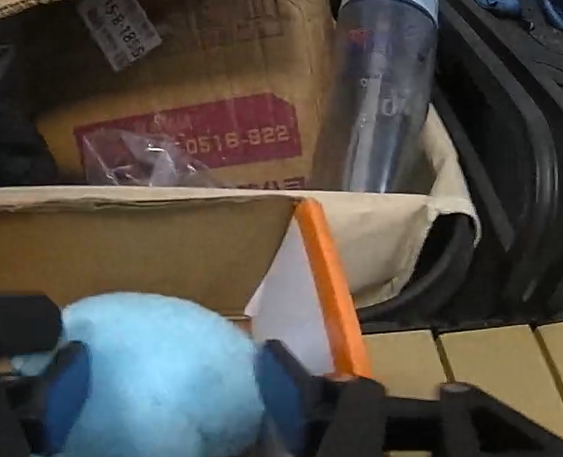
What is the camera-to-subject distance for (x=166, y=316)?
0.179 meters

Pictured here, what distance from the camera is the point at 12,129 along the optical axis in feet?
0.762

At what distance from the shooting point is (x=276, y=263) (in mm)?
203

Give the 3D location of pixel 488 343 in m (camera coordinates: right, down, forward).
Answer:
(0.101, 0.054, 0.242)

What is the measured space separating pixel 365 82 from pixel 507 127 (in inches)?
4.11

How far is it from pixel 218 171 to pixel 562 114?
0.218 m

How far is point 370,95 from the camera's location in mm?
331

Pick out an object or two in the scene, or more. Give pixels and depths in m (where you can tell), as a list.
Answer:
- black bag (551, 152): 0.233 m
- cluttered carton (174, 52): 0.341 m
- clear water bottle (384, 66)

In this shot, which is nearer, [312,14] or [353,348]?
[353,348]

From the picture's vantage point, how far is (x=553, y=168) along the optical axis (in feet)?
0.757

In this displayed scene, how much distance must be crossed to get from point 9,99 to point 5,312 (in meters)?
0.148

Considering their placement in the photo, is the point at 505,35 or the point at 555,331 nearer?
the point at 555,331

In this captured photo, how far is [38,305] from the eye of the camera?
0.434ft

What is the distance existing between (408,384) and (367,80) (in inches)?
7.65

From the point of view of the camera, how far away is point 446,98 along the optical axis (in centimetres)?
34.1

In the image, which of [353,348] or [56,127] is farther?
[56,127]

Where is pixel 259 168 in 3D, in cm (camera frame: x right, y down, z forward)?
(-1.4, -3.9, 35.7)

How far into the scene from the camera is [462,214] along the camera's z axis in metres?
0.283
